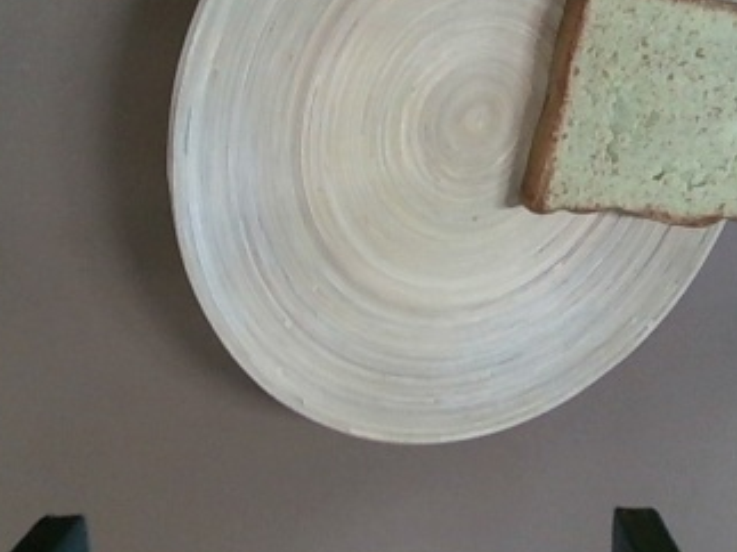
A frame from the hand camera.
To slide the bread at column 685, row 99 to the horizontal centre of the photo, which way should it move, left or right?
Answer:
Left
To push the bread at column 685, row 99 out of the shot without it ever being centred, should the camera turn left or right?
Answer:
Left
